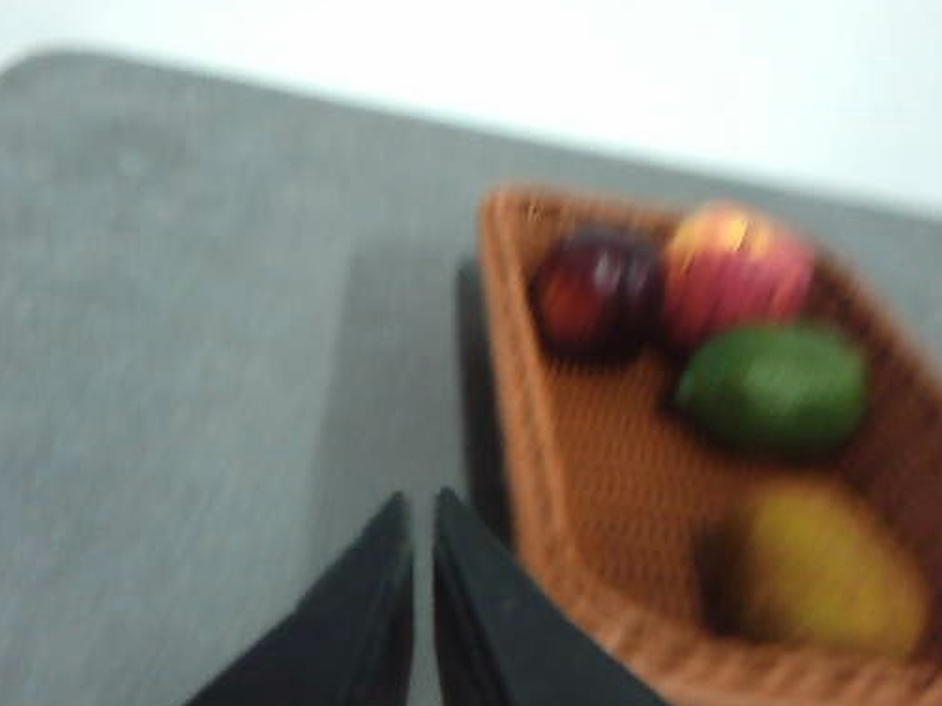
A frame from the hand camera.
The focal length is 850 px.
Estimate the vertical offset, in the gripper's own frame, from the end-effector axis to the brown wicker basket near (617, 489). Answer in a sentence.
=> The gripper should go 11.1 cm down.
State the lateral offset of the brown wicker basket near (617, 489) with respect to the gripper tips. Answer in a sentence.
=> It comes to 7.5 cm to the right.
